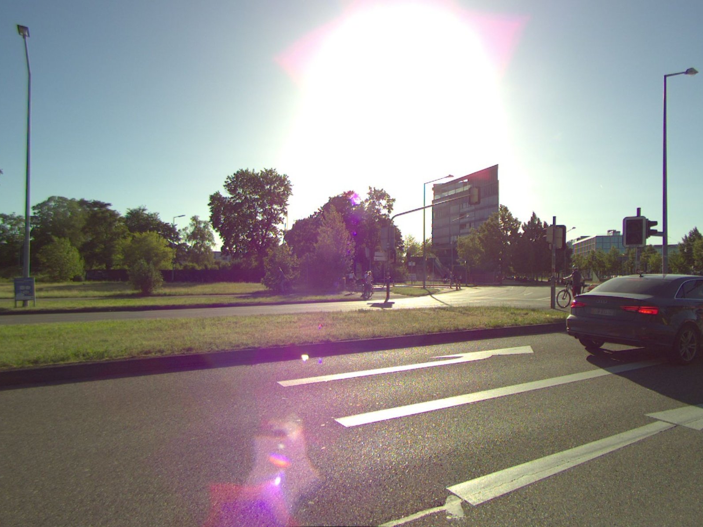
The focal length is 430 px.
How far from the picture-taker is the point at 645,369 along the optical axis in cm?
647

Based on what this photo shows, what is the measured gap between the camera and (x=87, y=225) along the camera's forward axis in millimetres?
74048

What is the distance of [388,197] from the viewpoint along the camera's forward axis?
72647 millimetres

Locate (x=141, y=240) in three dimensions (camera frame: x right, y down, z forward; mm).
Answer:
(-35842, -3777, 72817)

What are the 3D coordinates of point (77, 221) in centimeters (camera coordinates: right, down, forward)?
(-4993, -743, 7754)

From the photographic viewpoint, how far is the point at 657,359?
6778 millimetres

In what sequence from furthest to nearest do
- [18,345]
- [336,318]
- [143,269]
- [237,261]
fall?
[237,261] > [143,269] > [336,318] > [18,345]

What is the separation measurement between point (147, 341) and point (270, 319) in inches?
149

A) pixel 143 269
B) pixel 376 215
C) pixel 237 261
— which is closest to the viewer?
pixel 143 269

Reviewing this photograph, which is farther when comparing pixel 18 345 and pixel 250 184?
pixel 250 184

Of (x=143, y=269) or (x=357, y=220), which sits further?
(x=357, y=220)

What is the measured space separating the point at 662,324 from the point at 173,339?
775 centimetres

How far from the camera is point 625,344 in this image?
22.0 ft

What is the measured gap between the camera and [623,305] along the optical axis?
6.72 m

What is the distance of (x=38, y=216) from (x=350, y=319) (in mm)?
88028

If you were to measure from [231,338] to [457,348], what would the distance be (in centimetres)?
394

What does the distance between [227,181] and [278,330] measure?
235 ft

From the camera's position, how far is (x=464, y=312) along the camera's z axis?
12982mm

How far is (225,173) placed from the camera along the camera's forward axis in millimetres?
77664

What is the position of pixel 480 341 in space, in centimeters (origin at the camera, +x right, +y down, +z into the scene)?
(250, 145, 843)

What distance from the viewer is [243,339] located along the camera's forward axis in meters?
7.09

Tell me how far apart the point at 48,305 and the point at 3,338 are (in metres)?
11.9

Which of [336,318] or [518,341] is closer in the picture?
[518,341]
